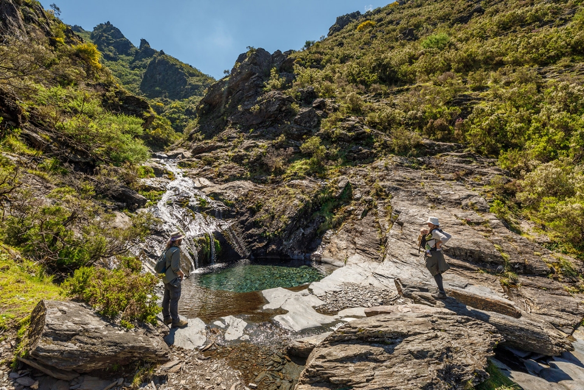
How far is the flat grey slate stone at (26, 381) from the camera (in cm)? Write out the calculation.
Edge pixels: (16, 378), (33, 384)
Real size ≈ 24.3 cm
Size in the image = sqrt((33 - 16)^2 + (384 - 378)^2) = 18 px
Focal length ≈ 210 px
Distance from the camera = focal length * real size / size in the image = 210 * 24.3 / 18 = 283.5 cm
